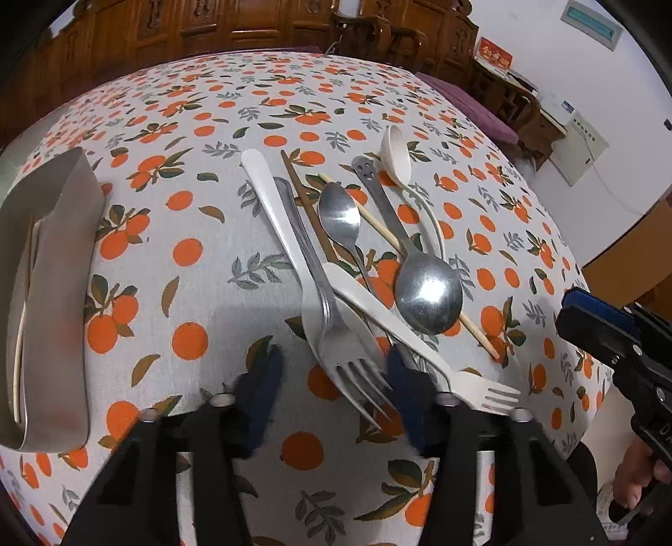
farther target (the desk near [200, 259], pixel [471, 213]) = pixel [471, 213]
closest between pixel [135, 236] and pixel [360, 451] = pixel [360, 451]
the metal fork near [337, 332] range from camera (centimetres) = 13.2
estimated depth of pixel [482, 390] (centimetres) = 13.8
camera range to pixel [473, 473] (centimetres) = 4.4
